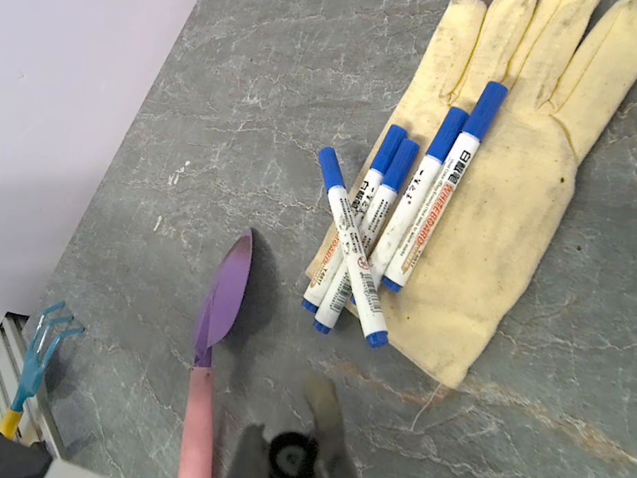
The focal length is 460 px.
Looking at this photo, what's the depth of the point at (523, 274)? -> 262mm
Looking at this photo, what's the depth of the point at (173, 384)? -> 410mm
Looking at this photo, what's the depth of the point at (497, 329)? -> 274mm
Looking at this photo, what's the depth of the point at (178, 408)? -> 398mm
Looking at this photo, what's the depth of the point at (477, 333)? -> 267mm
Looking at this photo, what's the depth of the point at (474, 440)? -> 266mm
